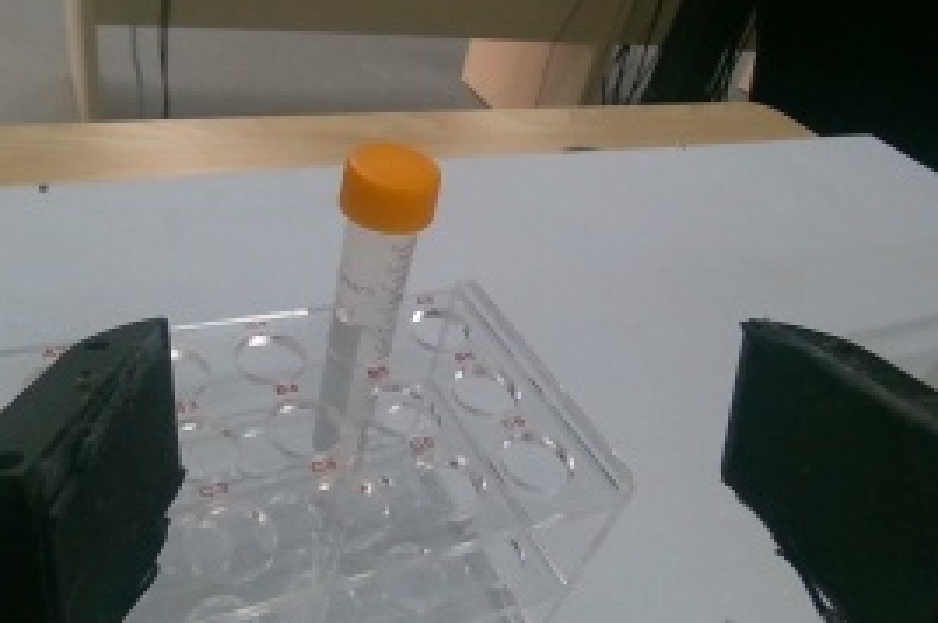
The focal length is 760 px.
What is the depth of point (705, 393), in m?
0.316
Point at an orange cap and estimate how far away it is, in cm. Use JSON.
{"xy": [393, 173], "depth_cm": 16.0}
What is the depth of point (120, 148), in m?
0.426
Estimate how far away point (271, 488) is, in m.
0.159
